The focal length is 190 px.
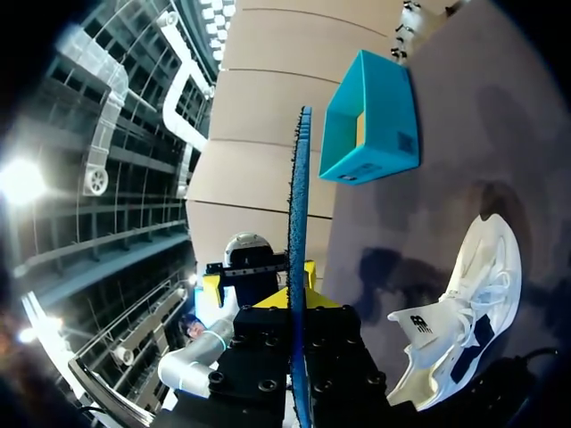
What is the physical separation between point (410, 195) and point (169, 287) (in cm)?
806.1

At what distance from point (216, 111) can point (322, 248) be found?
177.6cm

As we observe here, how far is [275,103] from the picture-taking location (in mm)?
1601

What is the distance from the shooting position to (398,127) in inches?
12.41

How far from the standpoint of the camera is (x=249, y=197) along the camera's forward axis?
160.5cm

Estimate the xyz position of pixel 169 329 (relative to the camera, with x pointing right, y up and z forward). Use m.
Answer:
(-5.163, -4.435, 5.281)

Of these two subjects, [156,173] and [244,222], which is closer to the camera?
[244,222]

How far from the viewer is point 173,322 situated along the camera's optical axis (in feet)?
18.19

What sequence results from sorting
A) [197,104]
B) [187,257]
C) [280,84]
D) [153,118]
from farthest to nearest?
[187,257] > [197,104] > [153,118] > [280,84]

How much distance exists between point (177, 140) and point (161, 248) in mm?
3716

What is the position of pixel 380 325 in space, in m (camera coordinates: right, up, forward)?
(0.203, -0.263, 0.378)

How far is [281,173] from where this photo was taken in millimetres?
1711

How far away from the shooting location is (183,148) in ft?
17.33

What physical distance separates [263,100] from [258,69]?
373mm

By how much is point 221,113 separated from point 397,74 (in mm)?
1796

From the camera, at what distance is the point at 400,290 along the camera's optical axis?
34.6 cm

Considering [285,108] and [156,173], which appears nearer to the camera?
[285,108]

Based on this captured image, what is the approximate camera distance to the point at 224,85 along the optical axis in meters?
1.46

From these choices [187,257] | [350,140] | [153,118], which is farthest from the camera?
[187,257]

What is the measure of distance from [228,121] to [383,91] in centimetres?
176.0

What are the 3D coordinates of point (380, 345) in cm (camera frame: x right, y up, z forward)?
(20.1, -30.8, 35.1)

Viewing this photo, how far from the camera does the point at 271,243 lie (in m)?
1.77
